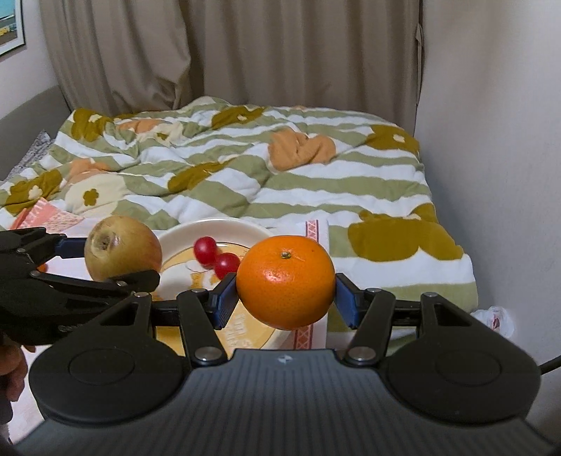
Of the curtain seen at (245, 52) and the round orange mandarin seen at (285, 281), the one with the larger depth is the curtain.
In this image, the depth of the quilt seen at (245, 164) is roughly 0.73m.
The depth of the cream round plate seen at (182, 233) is 0.31m.
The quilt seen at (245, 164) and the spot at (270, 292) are 0.64m apart.
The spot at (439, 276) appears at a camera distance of 0.37m.
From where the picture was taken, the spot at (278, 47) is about 1.08m away.
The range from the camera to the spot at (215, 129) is 1.03m.
